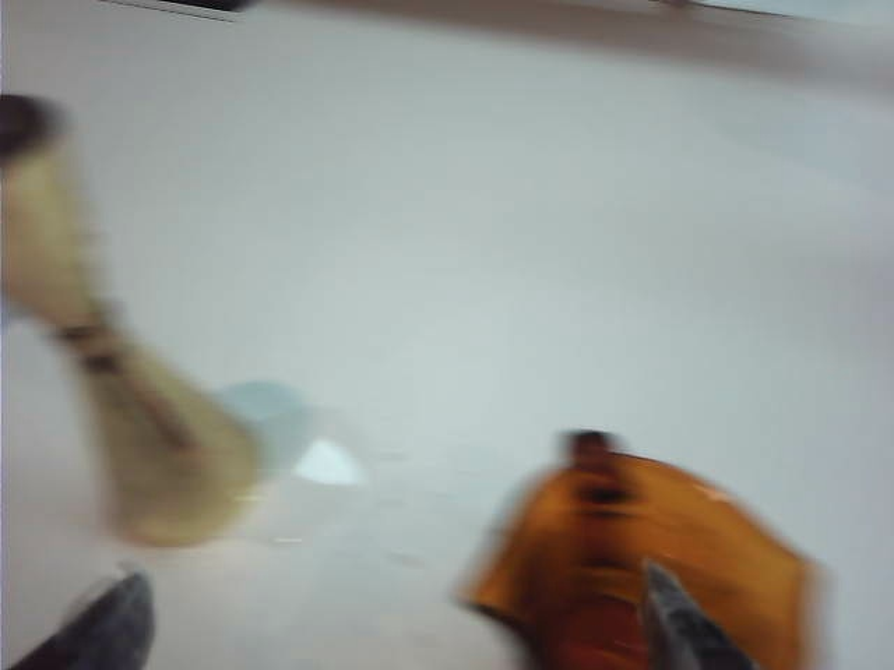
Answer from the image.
Prompt: Tell me the gap between the fingertips and the spot at (98, 376). Measure in centimeters. Return JSON.
Response: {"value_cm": 11.3}

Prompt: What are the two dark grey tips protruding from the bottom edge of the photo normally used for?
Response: Grasping objects

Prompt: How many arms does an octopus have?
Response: Eight arms

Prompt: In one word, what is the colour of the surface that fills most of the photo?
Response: White

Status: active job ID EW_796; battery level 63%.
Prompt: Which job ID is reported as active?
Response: EW_796

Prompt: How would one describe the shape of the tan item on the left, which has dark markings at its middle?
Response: Roughly like an hourglass

